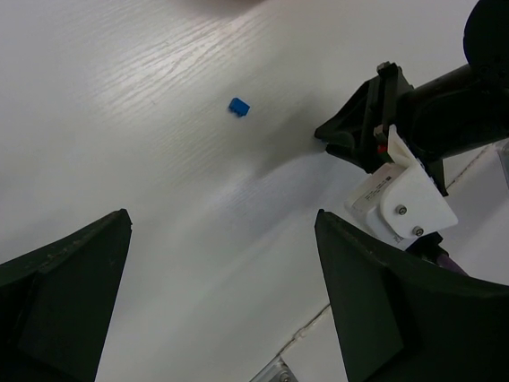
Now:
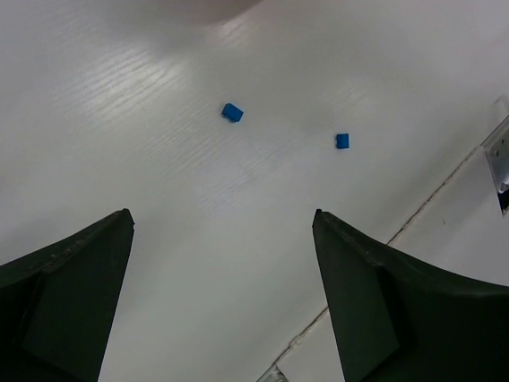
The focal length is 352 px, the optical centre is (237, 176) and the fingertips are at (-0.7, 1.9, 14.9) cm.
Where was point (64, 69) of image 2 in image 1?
[77, 63]
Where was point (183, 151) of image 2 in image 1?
[190, 144]
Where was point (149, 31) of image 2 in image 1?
[159, 27]
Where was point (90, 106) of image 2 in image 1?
[101, 98]
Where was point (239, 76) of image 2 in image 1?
[246, 71]
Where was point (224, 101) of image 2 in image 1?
[232, 96]
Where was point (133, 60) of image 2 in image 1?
[143, 55]
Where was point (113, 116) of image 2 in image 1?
[123, 108]
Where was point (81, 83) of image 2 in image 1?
[93, 77]
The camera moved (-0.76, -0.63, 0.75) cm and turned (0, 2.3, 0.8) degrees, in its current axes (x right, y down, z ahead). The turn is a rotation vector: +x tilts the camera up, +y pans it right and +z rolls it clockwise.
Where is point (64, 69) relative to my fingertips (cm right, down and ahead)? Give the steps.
Same point in image 1: (77, 63)
Lens distortion: small
With the camera's turn undone = (77, 63) rotated by (0, -2.3, -0.8) degrees = (58, 63)
Shift in x = 58 - 64 = -6 px, too small to triangulate
Depth ≈ 24.9 cm
Right of the camera ≈ -12.4 cm
Down from the camera ≈ -7.6 cm
From the fingertips = (right, down, depth) - fingertips = (-12.4, -7.6, 24.9) - (-0.7, 1.9, 14.9) = (-11.7, -9.5, 10.0) cm
If I closed now, would that point be between the fingertips? no
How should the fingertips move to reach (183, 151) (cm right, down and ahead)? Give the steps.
Same point in image 1: (190, 144)
Lens distortion: small
With the camera's turn undone = (190, 144) rotated by (0, -2.3, -0.8) degrees = (175, 145)
Shift in x = 175 - 183 = -8 px, too small to triangulate
Depth ≈ 29.5 cm
Right of the camera = (x - centre x) · depth / focal length = (183 - 237) · 29.5 / 352 = -4.5 cm
Down from the camera = (y - centre y) · depth / focal length = (151 - 176) · 29.5 / 352 = -2.1 cm
From the fingertips = (right, down, depth) - fingertips = (-4.5, -2.1, 29.5) - (-0.7, 1.9, 14.9) = (-3.8, -4.0, 14.6) cm
If I closed now, would that point be between the fingertips? no
